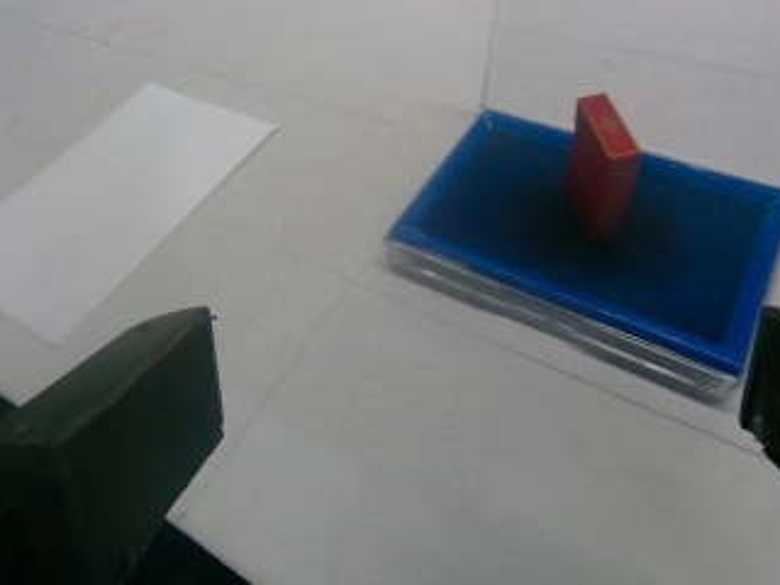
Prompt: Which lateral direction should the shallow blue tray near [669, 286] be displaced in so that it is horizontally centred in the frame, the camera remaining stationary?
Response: left

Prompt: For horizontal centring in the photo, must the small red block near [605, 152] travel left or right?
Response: left

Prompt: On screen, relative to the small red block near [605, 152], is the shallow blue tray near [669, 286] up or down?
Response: down

